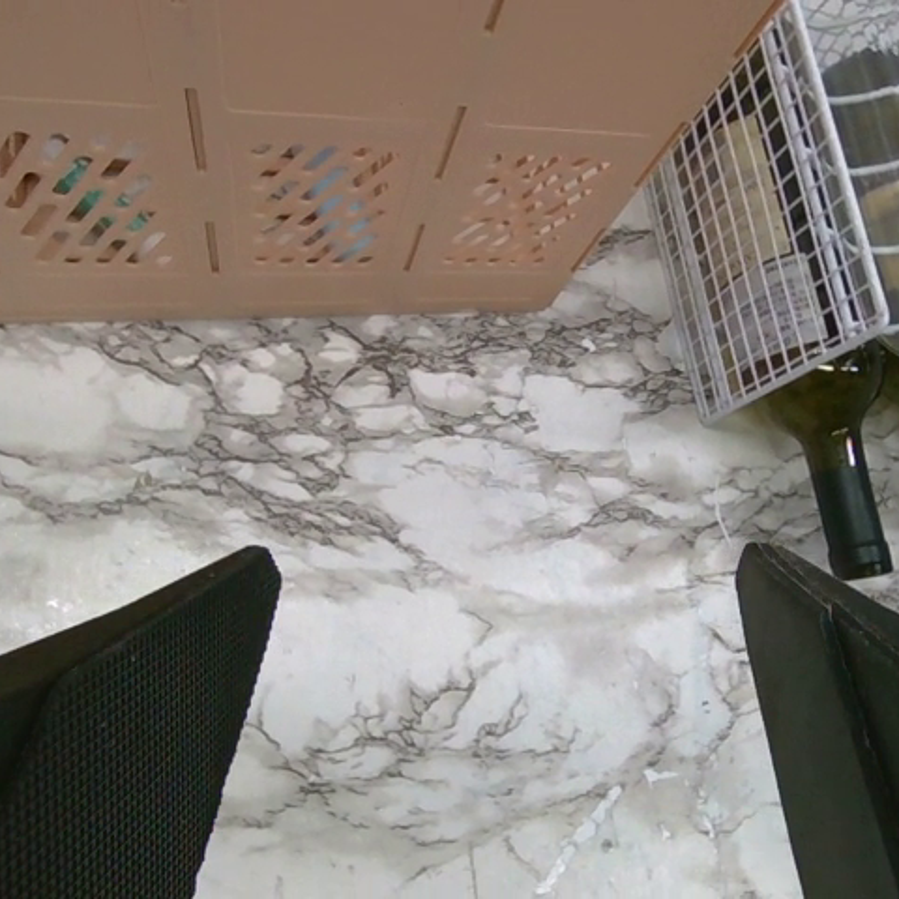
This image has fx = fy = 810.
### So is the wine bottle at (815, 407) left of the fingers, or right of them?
Right

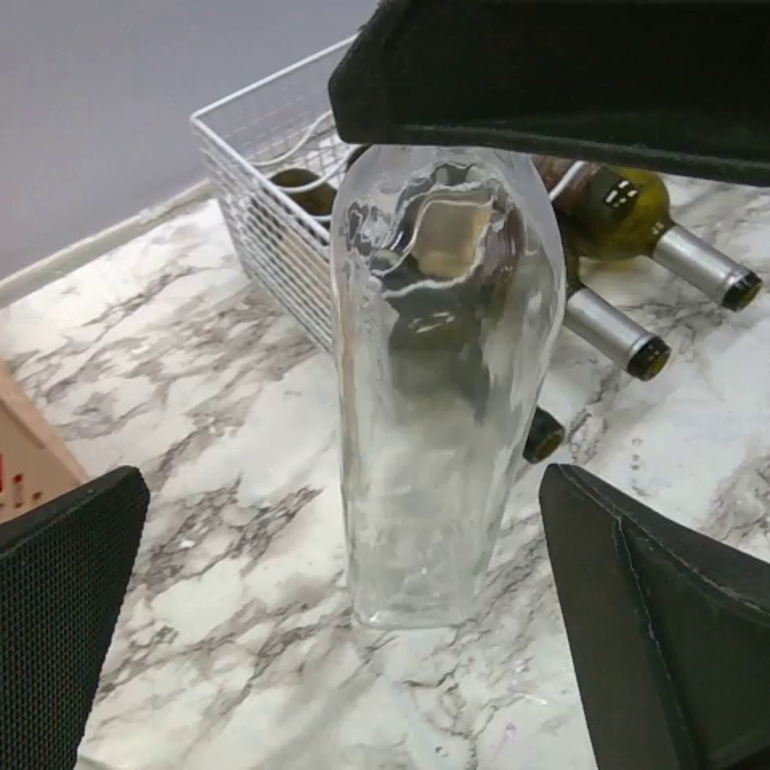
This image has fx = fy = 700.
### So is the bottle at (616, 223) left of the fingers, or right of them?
Right

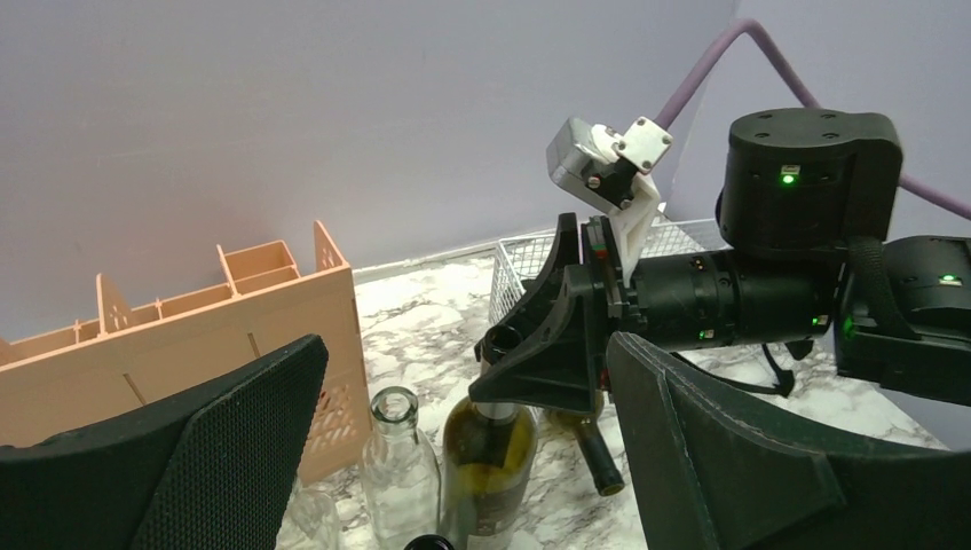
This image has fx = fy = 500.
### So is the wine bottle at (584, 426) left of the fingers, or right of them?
Right

